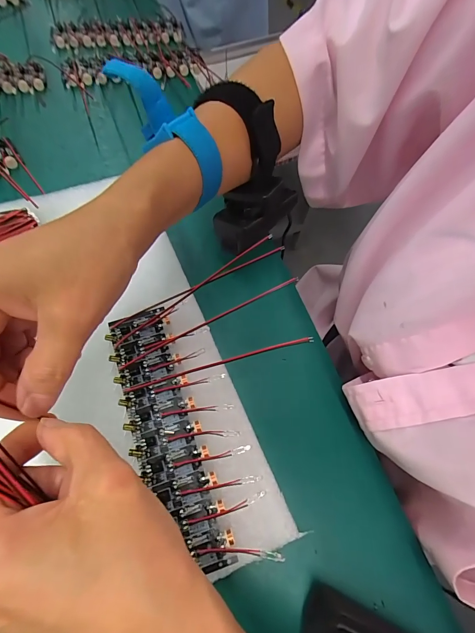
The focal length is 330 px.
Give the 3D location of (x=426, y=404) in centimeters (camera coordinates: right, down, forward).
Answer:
(10.5, 5.0, 18.8)

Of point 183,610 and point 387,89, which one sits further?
point 387,89

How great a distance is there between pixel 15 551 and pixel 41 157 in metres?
0.341

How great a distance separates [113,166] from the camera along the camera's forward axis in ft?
1.056

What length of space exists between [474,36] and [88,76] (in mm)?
371

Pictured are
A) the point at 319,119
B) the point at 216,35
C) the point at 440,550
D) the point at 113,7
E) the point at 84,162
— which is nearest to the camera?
the point at 440,550

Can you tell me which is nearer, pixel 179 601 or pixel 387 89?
pixel 179 601

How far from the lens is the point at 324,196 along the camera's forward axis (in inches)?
11.09

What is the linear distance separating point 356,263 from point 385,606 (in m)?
0.212

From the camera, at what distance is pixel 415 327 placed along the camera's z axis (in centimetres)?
19.3

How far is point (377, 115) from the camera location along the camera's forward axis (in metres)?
0.212

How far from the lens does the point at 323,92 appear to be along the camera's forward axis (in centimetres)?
22.8

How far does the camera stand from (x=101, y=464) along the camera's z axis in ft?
0.394

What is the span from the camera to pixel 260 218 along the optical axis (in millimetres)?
240

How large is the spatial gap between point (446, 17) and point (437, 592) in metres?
0.307

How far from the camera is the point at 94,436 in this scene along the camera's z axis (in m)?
0.132

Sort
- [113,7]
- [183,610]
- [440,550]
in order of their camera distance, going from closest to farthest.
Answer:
[183,610], [440,550], [113,7]

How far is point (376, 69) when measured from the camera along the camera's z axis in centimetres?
20.0

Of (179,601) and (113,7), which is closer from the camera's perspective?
(179,601)

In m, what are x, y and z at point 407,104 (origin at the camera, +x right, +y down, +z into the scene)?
(0.102, -0.127, 0.207)

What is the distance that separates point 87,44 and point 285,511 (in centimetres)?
54.5

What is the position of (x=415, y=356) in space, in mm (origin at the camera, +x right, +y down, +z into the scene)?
(104, 24, 197)

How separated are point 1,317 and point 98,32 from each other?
0.466m
